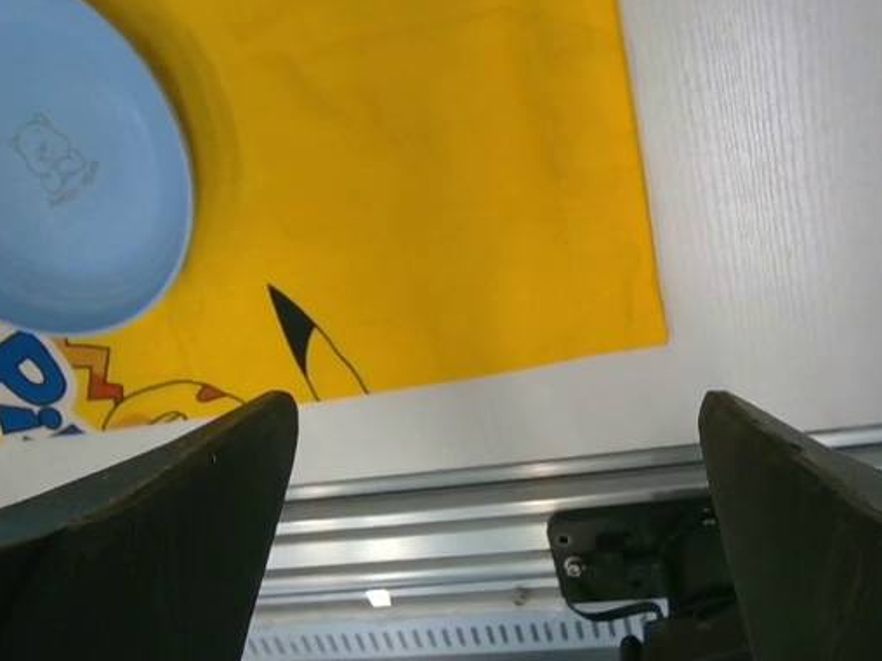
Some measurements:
Suppose you drive the end effector forward by 0.3 meters. Would you still come up short of the blue plate at pixel x=73, y=170? True or false?
False
how far ahead along the gripper direction is the yellow cloth at pixel x=386, y=61
0.228 meters
Is the yellow cloth at pixel x=386, y=61 positioned to the left or right of the gripper in this frame?
Left
how far sideways is the blue plate at pixel x=73, y=170 from the tool tip
Left 0.239 meters
